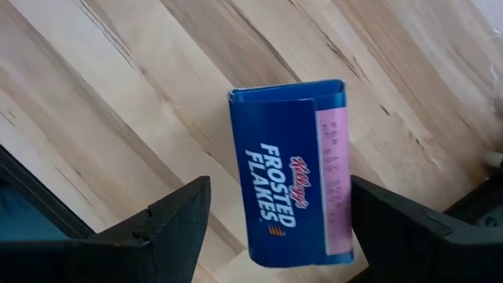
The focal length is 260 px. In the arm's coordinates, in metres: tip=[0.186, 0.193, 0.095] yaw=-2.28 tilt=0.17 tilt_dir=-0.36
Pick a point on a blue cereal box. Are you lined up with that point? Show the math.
Blue cereal box: pixel (287, 189)
Spot straight below the gripper: (281, 185)
Gap right in the picture: about 0.001 m
Gap up in the picture: about 0.005 m
Picture right, in the arm's axes = (cos(yaw), sin(yaw)) = (cos(-2.28), sin(-2.28)) = (-0.651, -0.759)
Picture up, in the arm's axes = (-sin(yaw), cos(yaw)) = (0.759, -0.651)
Move = gap right * picture right + gap up * picture up = 0.001 * (-0.651, -0.759) + 0.005 * (0.759, -0.651) = (0.003, -0.004) m
New position = tip + move = (0.186, 0.193) + (0.003, -0.004) = (0.189, 0.189) m
Length of the move = sqrt(0.003^2 + (-0.004)^2) = 0.005 m
Lined up (within 0.02 m)? 0.005 < 0.02, so yes
